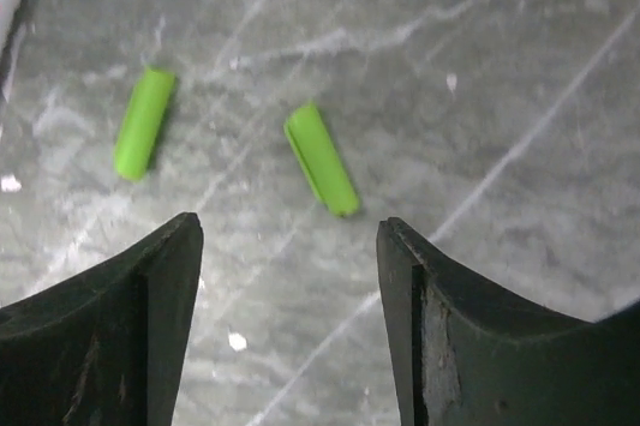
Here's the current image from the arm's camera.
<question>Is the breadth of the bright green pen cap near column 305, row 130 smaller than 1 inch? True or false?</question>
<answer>true</answer>
